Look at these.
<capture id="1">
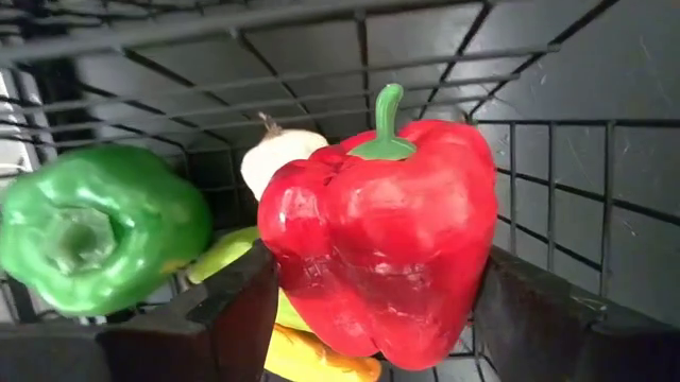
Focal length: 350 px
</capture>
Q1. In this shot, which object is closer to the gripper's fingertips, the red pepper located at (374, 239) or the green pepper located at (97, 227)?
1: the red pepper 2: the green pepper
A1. 1

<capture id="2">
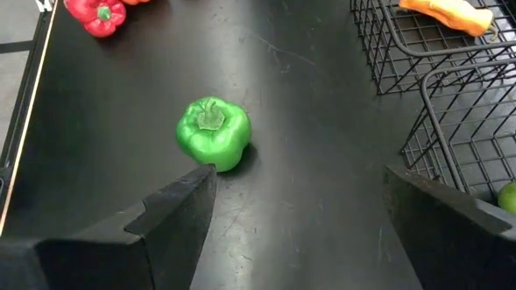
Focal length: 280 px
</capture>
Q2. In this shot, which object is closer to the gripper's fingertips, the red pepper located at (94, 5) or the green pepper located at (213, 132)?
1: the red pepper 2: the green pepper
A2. 2

